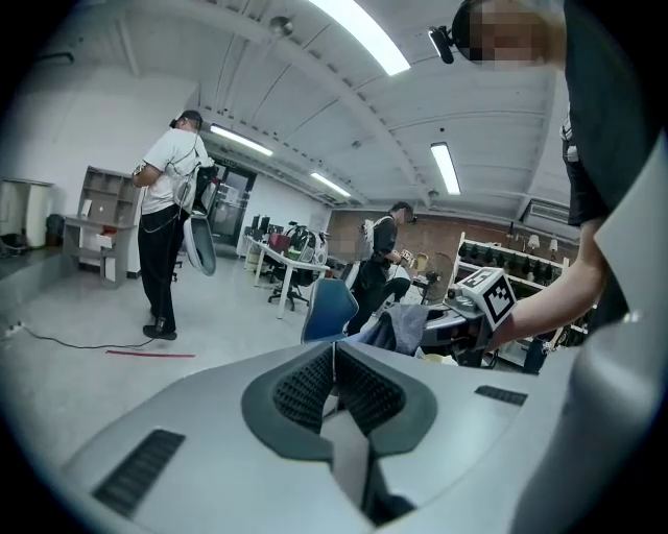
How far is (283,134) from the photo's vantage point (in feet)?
8.155

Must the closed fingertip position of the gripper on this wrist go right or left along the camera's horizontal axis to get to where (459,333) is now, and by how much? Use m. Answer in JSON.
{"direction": "right", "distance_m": 0.180}

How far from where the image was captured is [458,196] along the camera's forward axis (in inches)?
110.96

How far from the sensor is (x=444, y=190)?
2860 millimetres

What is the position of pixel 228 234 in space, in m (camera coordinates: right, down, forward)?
(-3.169, -0.916, 4.180)

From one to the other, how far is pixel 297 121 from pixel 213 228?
366.8 cm

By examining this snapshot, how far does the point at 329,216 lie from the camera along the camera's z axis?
18.534 feet

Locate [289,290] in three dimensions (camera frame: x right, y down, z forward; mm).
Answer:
(-720, 420, 2497)

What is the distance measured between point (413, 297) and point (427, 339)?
3.520m

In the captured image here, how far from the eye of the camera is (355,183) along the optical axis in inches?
158.61

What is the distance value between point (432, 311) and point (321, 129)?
3154 millimetres

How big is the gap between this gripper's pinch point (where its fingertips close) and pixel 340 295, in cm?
101.9

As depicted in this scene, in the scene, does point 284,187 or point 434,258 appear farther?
point 284,187

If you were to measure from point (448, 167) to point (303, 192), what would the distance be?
177.44 inches

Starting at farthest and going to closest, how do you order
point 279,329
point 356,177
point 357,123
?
point 356,177 > point 357,123 > point 279,329

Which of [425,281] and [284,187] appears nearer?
[425,281]

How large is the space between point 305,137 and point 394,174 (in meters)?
1.990

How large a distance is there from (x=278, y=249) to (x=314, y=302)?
1437 millimetres

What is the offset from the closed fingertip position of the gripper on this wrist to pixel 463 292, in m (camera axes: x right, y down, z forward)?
(0.212, -0.006, 0.112)

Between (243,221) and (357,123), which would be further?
(243,221)

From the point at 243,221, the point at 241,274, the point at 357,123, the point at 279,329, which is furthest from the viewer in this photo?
the point at 243,221

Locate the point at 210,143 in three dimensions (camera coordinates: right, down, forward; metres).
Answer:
(-3.147, -3.097, 2.803)

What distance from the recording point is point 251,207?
435.8 centimetres

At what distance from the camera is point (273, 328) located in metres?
1.688

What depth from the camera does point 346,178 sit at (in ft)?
12.938

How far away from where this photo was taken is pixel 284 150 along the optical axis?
2919 millimetres

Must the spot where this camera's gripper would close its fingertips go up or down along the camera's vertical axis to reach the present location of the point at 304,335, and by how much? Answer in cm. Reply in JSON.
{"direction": "down", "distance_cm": 38.2}
